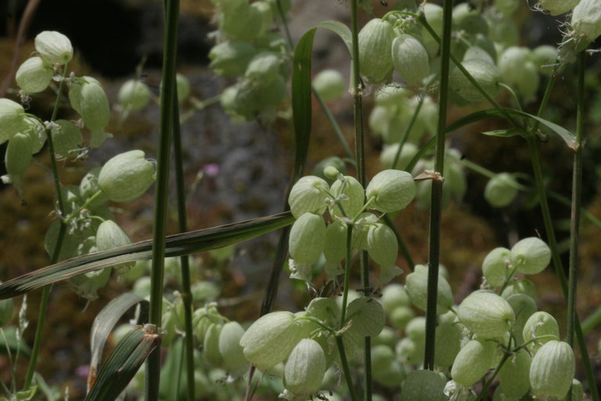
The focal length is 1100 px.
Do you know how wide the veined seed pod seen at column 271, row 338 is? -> 1.1 cm.
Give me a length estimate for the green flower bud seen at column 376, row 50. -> 1.7 cm.
